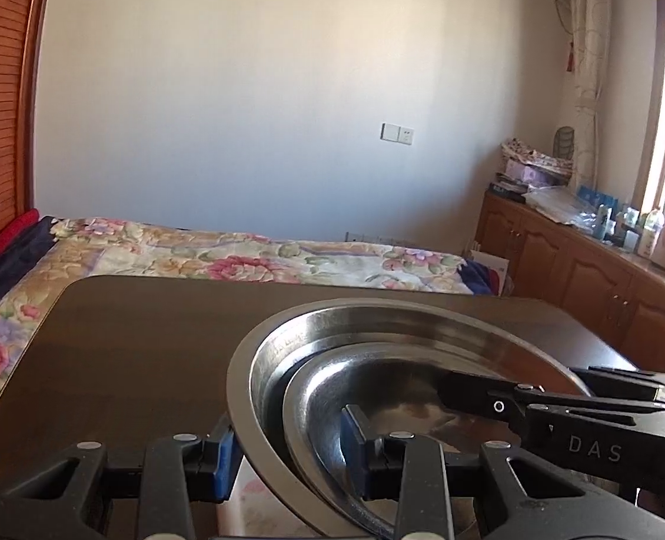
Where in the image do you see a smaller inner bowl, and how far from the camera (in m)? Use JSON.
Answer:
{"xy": [341, 378], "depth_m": 0.189}

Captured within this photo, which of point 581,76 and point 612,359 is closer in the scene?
point 612,359

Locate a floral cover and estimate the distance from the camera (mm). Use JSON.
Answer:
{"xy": [235, 255], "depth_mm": 1318}

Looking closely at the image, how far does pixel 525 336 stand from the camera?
1.625ft

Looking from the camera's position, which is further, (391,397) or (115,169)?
(115,169)

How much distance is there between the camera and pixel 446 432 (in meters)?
0.190

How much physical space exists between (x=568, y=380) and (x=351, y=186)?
2081mm

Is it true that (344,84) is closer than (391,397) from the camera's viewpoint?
No

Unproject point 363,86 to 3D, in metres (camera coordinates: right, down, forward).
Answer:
(0.166, -0.912, 2.042)

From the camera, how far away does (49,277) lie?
864 millimetres

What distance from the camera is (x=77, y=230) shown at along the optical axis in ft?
3.898

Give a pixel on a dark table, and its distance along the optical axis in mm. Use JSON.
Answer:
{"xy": [152, 343], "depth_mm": 350}

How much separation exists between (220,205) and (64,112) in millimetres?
949

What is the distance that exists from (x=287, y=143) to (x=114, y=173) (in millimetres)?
864

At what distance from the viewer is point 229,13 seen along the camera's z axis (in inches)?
70.27

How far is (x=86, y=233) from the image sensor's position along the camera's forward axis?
1188 mm

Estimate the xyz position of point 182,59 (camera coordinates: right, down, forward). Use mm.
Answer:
(-681, -1015, 1819)

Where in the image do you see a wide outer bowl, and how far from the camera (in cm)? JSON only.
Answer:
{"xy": [411, 319], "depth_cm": 22.0}

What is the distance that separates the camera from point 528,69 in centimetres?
213.7

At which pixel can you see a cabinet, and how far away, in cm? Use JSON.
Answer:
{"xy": [588, 272], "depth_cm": 155.2}

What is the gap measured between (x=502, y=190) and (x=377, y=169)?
0.679 m

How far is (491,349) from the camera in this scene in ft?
0.714
